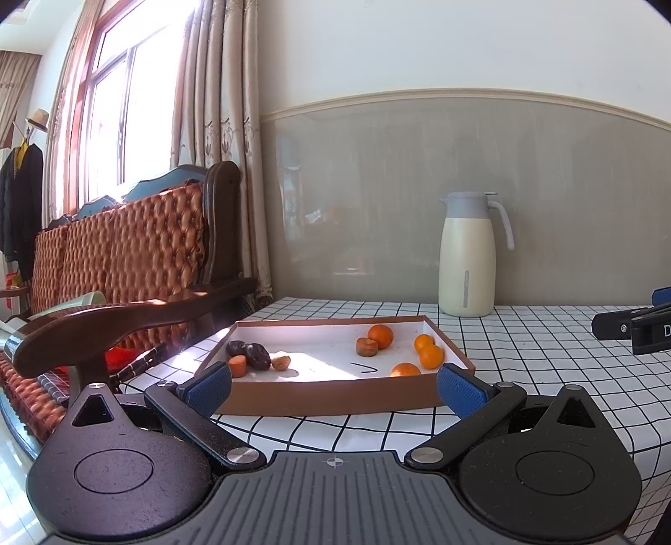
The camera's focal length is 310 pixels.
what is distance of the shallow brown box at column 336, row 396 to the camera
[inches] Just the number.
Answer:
12.8
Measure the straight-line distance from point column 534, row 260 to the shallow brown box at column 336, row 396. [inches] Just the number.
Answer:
25.5
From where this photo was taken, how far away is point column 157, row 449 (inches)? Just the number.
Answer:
2.2
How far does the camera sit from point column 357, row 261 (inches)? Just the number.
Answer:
33.0
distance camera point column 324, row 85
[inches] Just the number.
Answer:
30.4
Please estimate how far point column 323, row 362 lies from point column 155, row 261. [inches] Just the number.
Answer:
24.6
